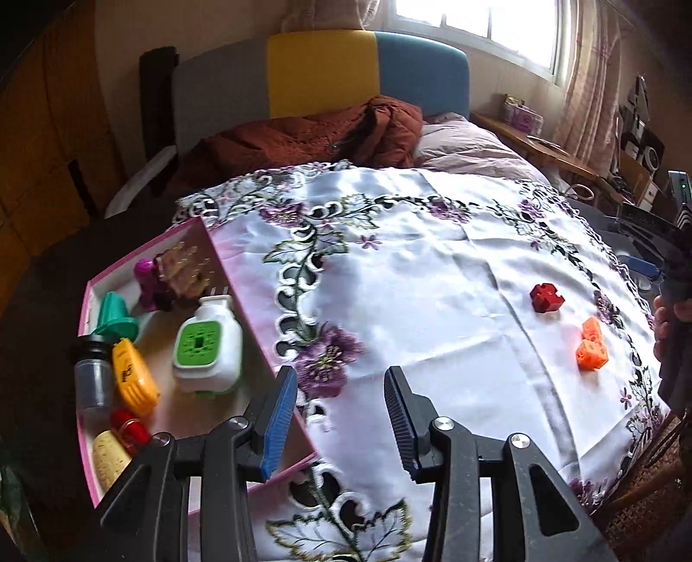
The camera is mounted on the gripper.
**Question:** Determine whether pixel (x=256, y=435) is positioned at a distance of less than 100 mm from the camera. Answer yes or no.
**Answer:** yes

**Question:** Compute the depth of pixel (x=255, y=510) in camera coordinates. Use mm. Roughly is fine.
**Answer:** 127

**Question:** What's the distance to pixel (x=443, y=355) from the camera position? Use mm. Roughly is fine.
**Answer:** 203

